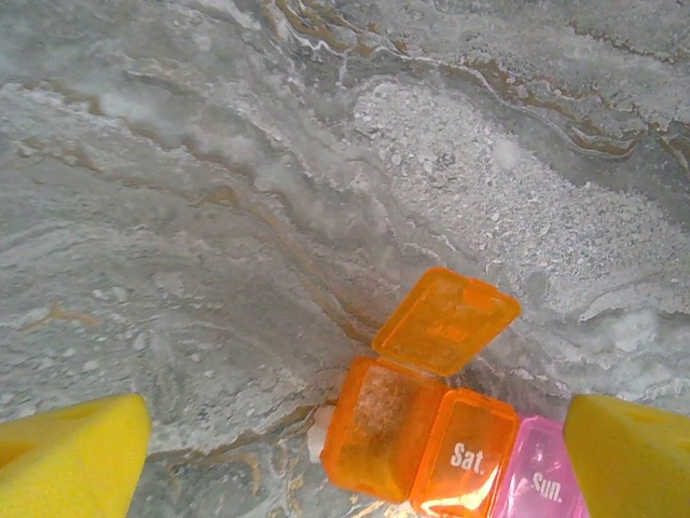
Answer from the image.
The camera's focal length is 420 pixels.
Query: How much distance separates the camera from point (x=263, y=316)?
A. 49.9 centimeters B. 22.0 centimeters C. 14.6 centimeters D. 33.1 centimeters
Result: C.
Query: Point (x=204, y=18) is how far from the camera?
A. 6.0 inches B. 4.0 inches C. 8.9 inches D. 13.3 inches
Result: A.
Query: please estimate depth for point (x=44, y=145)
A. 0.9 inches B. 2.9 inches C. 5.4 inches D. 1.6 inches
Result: C.
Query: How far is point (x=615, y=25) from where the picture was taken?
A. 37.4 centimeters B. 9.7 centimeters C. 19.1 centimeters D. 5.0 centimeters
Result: C.
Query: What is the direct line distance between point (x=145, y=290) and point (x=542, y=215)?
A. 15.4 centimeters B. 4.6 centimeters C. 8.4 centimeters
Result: A.
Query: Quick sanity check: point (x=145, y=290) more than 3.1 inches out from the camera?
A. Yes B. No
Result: A.
